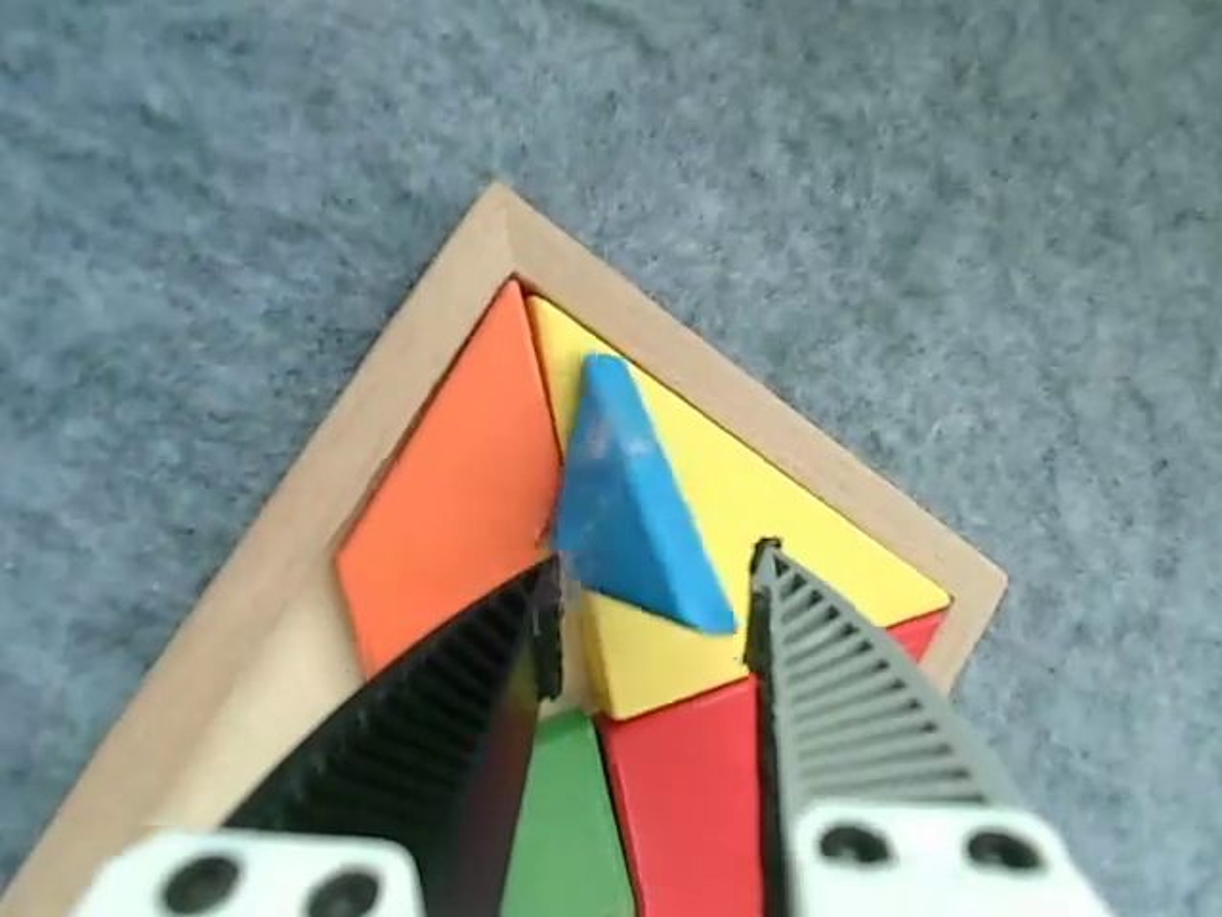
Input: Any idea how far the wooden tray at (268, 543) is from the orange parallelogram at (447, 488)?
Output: 26 mm
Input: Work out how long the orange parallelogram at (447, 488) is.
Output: 50 mm
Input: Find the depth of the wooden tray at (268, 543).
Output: 119 mm
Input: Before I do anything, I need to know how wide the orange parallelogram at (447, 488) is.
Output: 25 mm
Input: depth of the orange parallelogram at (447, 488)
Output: 128 mm
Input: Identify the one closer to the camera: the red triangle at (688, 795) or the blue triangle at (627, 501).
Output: the blue triangle
